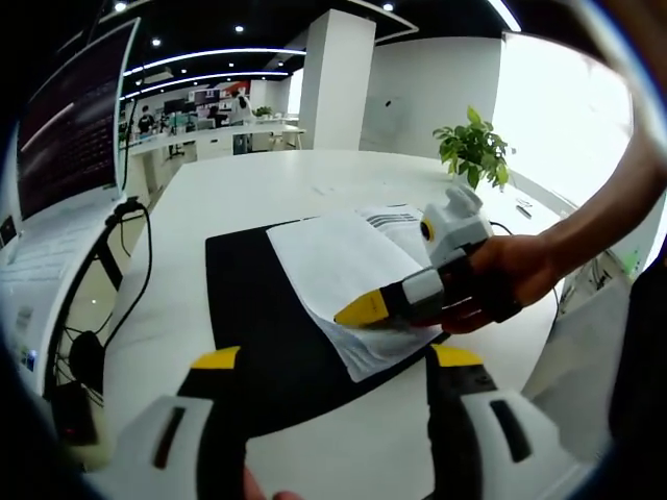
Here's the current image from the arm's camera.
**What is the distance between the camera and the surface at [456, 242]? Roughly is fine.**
19cm

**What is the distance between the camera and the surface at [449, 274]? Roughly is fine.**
18cm

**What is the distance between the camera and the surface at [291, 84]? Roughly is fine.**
533cm

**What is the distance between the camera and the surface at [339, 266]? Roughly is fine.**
31cm

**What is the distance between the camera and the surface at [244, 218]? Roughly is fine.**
41cm

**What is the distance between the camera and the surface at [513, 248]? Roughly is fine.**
16cm

